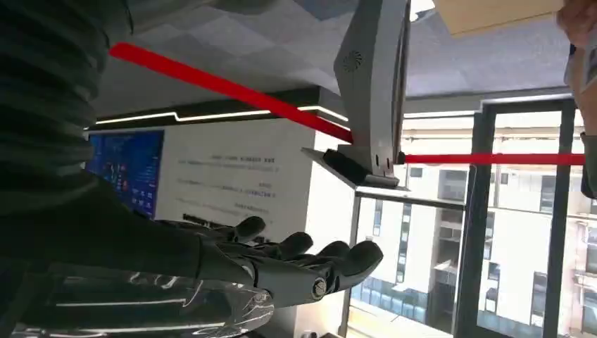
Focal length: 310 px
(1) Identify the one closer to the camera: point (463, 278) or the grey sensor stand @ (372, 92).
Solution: The grey sensor stand @ (372, 92)
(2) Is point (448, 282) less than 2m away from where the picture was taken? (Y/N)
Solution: N
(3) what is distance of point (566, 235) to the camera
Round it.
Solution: 2.6m
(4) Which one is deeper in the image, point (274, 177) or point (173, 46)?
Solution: Point (274, 177)
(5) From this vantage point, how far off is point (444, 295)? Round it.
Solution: 3.2m
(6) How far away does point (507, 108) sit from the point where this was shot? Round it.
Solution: 2.9m
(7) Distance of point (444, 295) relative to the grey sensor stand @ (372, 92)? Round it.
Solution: 2.9m
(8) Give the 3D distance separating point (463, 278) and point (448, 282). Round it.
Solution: 0.3m
